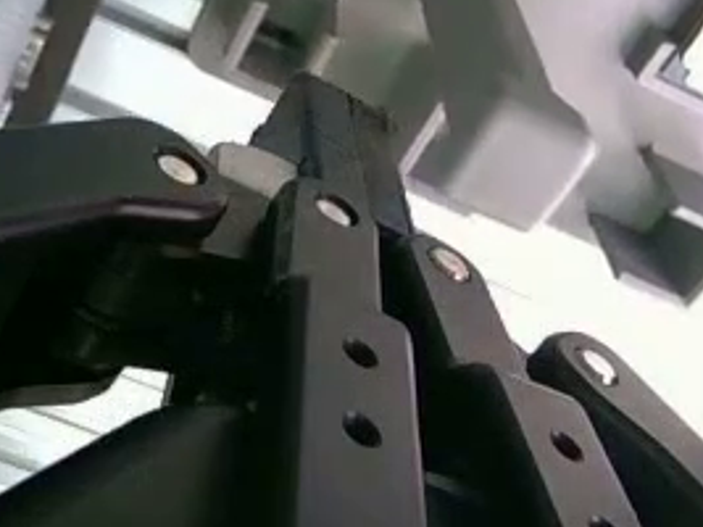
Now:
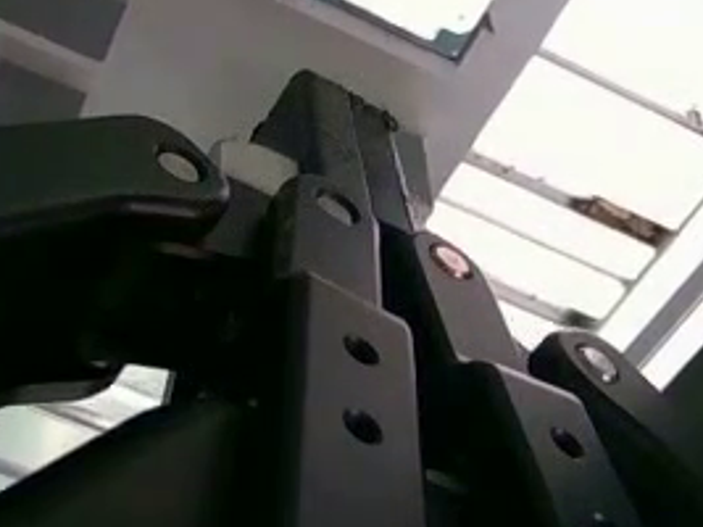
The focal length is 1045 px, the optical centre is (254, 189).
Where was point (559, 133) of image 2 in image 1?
out of view
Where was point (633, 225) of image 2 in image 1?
out of view
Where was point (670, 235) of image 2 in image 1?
out of view
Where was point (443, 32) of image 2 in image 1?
out of view
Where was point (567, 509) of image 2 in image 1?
on the gripper
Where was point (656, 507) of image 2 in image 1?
on the gripper
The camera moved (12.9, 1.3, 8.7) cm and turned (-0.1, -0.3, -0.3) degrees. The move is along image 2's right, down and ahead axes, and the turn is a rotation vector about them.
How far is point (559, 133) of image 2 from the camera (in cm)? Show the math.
In image 1: out of view, so can't triangulate
Depth ≈ 30.9 cm
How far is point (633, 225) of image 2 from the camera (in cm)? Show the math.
In image 1: out of view, so can't triangulate
Depth ≈ 32.6 cm
